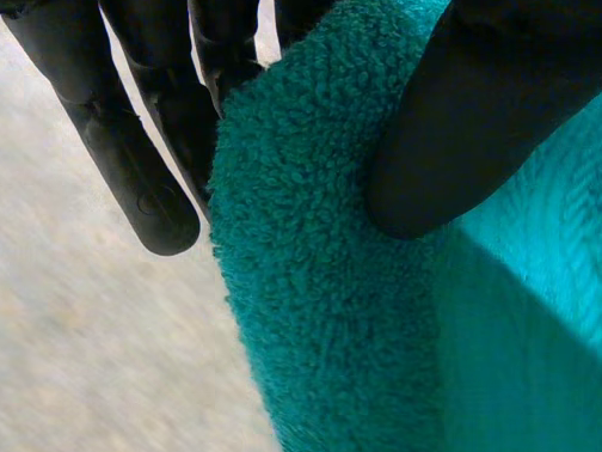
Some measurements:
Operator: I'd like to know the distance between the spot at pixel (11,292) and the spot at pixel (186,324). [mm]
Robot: The distance is about 220 millimetres.
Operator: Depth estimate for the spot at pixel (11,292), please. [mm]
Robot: It's about 572 millimetres away.
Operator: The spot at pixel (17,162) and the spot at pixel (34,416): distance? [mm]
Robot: About 323 millimetres.
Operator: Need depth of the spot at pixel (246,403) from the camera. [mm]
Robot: It's roughly 613 millimetres from the lens.
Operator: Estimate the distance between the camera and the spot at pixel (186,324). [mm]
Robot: About 615 millimetres from the camera.
